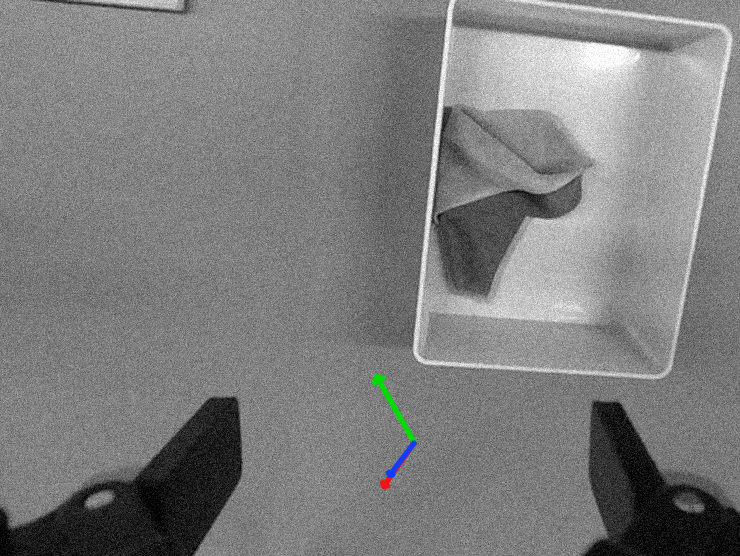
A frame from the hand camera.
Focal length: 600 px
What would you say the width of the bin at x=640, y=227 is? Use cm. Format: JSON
{"value_cm": 25.2}
